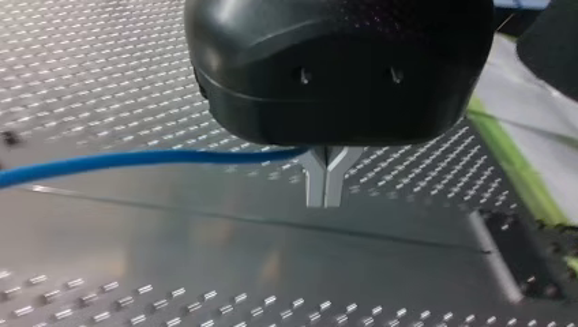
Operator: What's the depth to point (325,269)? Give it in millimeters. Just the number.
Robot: 311
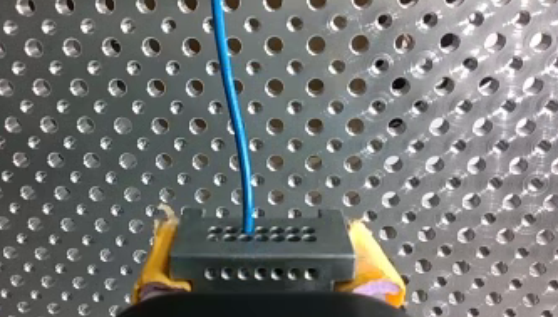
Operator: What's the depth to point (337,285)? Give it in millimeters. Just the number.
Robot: 113
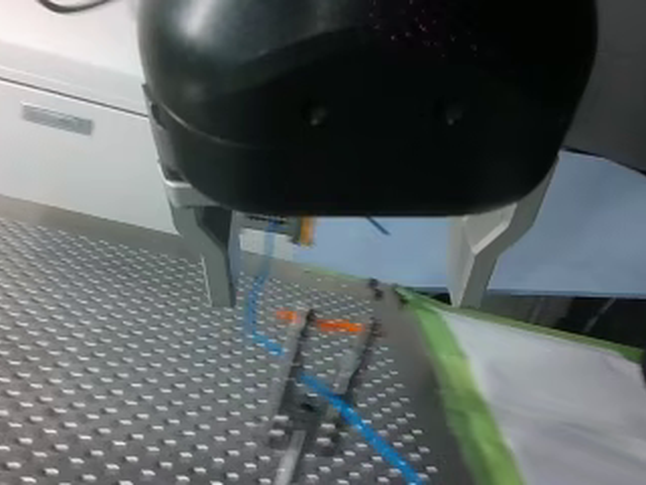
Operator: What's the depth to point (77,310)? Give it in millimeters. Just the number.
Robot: 483
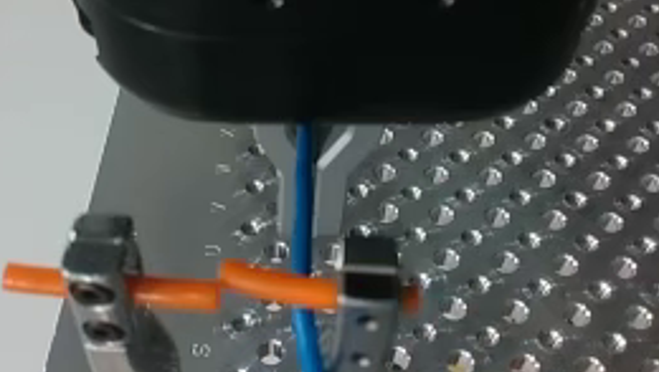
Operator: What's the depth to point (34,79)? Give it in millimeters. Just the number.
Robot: 344
